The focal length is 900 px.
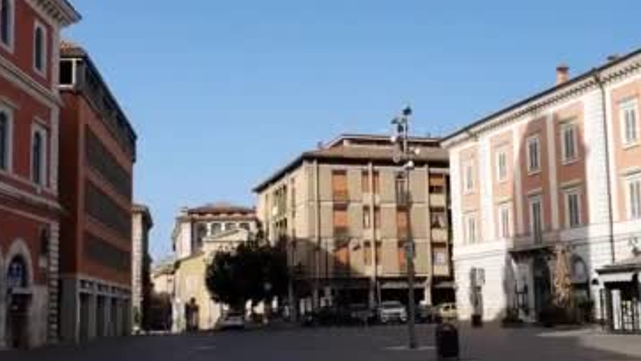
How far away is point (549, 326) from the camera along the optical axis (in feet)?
145

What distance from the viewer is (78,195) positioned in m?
44.8

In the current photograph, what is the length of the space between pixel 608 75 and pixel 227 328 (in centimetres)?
3408

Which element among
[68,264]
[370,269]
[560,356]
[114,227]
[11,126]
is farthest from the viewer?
[370,269]

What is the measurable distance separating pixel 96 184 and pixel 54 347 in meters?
15.9

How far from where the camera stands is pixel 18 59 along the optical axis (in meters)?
35.2

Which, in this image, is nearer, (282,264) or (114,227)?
(114,227)

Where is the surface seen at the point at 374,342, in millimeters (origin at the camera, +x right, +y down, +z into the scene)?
(1997, 5987, 32991)

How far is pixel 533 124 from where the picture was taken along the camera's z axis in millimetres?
52753

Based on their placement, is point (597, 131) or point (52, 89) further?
point (597, 131)

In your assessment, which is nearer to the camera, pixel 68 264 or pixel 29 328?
pixel 29 328

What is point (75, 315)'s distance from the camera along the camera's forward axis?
141 feet

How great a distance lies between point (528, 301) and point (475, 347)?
25633 millimetres

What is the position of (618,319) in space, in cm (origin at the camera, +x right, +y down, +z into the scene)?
(1178, 549, 3464)

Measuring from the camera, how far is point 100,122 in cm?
5198

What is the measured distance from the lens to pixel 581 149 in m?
48.1

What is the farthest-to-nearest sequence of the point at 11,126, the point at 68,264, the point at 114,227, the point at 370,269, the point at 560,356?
the point at 370,269 > the point at 114,227 > the point at 68,264 > the point at 11,126 > the point at 560,356

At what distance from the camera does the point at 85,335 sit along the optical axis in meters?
46.5

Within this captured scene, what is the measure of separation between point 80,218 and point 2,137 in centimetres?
1163

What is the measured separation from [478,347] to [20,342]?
18.5m

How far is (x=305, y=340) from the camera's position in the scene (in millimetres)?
37172

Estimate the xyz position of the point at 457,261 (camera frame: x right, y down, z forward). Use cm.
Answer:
(942, 553, 6112)

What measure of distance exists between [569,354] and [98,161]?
35.3 meters
